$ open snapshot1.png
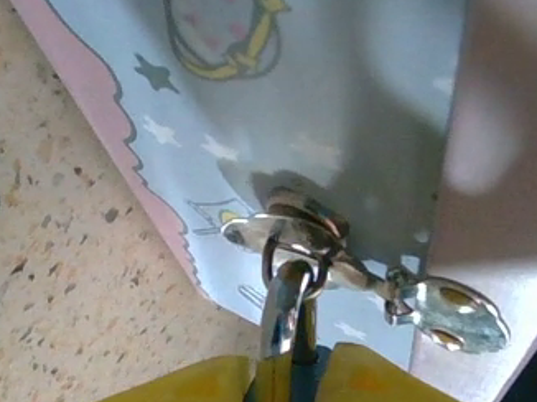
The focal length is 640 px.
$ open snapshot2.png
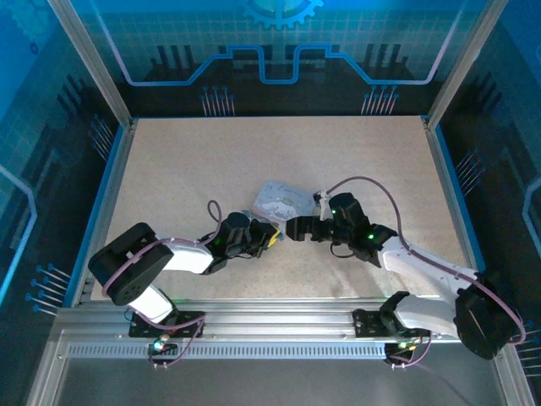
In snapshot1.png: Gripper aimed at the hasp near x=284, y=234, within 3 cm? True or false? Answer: true
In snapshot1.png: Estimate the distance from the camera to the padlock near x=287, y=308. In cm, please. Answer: approx. 9 cm
